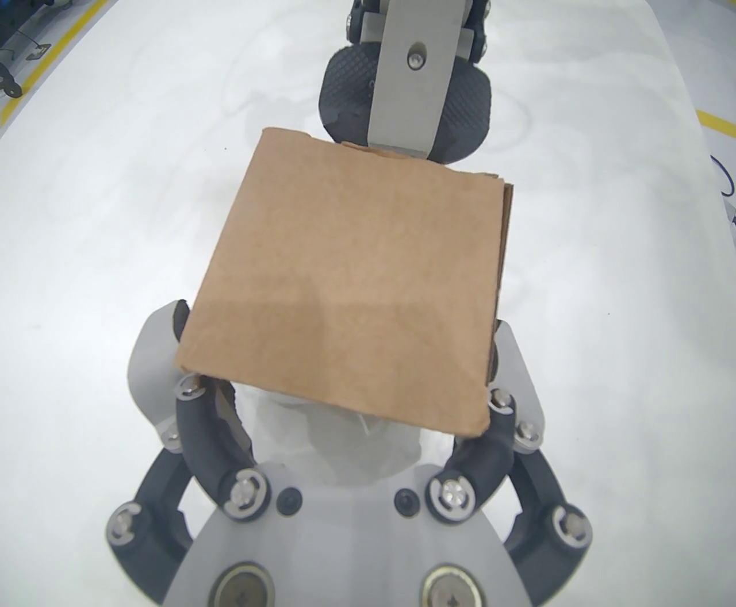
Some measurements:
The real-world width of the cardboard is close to 8.1 cm.
